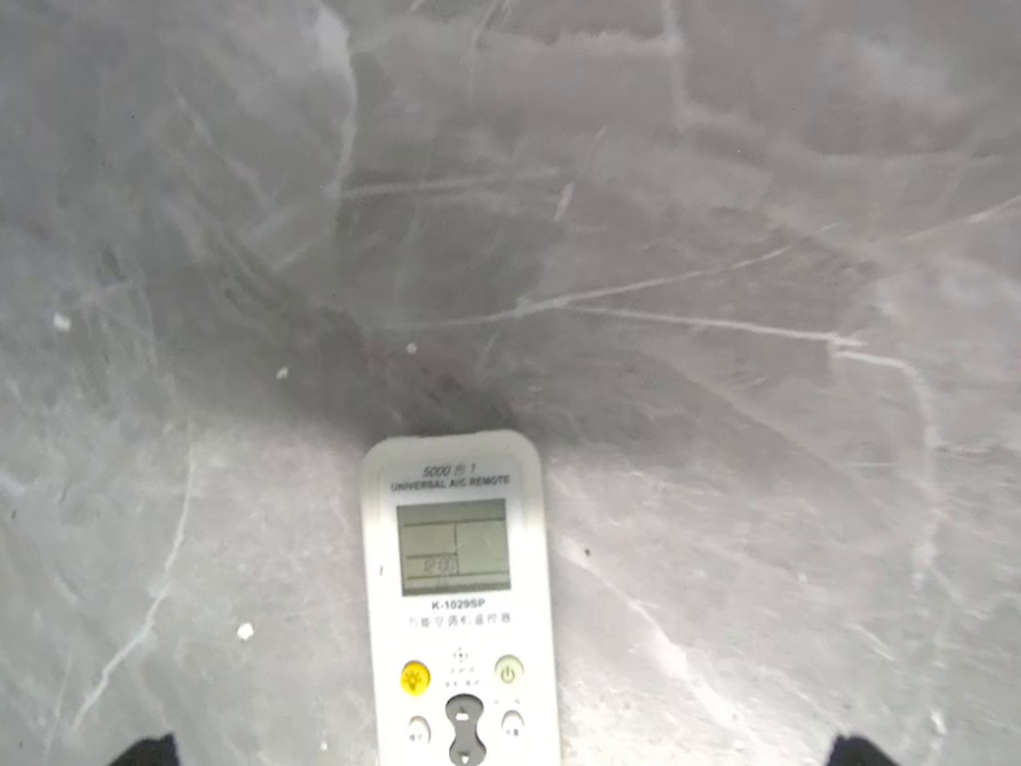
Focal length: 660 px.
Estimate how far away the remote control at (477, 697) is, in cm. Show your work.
Physical span ≈ 5.1 cm
Edge pixels: (375, 705), (557, 692)
Apparent span = √((557 − 375)² + (705 − 692)²) = 182 px
Depth = focal length × physical span / apparent span = 660 × 5.1 / 182 = 18.5 cm
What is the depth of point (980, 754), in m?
0.191
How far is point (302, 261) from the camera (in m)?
0.199
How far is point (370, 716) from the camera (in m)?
0.200
